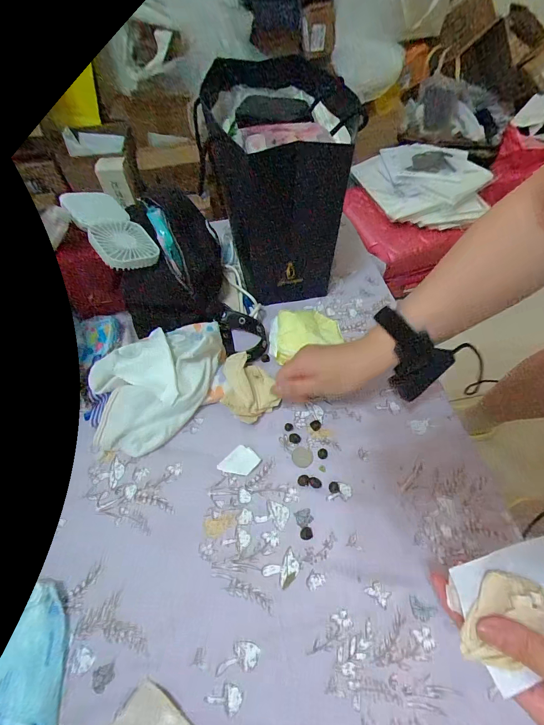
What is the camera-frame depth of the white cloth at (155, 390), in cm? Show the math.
Opposite edges: (87, 379), (214, 379)
Real size across the view ≈ 15.8 cm
Size in pixels = 214 - 87 = 127 px
Focal length ≈ 330 px
Distance = focal length * real size / size in pixels = 330 * 15.8 / 127 = 41.1 cm
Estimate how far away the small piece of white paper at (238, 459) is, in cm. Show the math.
Opposite edges: (223, 473), (249, 447)
Real size across the view ≈ 4.2 cm
Size in pixels = sqrt((249 - 223)^2 + (473 - 447)^2) = 37 px
Distance = focal length * real size / size in pixels = 330 * 4.2 / 37 = 37.5 cm
